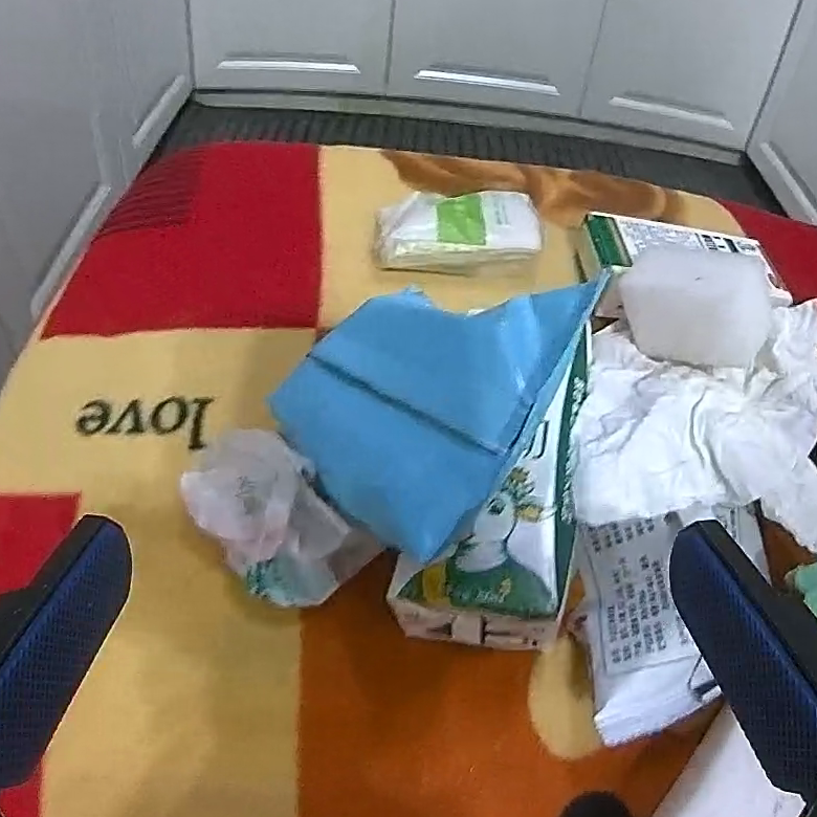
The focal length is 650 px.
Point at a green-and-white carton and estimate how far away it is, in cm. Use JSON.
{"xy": [494, 557], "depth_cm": 17.0}
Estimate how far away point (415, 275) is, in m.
0.304
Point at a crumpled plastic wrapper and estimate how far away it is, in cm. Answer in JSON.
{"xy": [264, 515], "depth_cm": 19.0}
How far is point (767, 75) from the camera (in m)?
1.291
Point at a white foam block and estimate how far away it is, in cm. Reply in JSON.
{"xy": [693, 306], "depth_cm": 23.0}
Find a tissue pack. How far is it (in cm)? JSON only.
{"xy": [458, 227], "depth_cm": 29.7}
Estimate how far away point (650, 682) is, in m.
0.157
